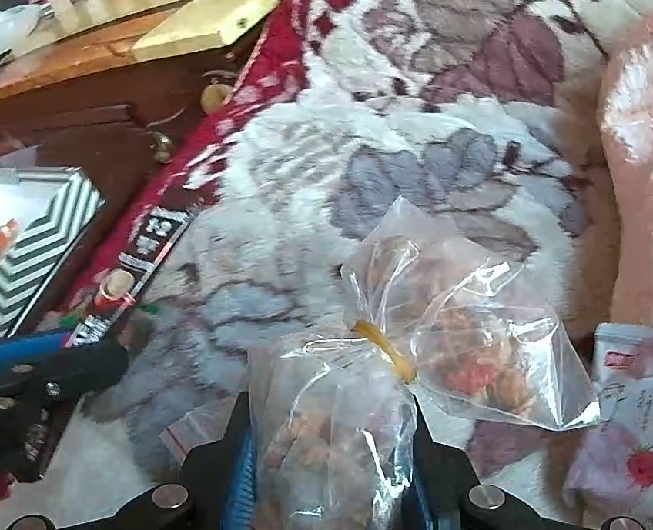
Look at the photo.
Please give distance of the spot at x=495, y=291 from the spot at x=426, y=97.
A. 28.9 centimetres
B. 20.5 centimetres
A.
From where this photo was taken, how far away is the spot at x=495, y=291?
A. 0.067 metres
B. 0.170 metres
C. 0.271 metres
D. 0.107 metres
D.
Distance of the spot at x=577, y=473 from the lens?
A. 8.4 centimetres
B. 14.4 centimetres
B.
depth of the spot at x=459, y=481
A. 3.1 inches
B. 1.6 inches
A.
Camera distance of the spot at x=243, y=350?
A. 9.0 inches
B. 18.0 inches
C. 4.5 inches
A.
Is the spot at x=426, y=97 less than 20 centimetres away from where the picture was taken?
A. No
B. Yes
A.
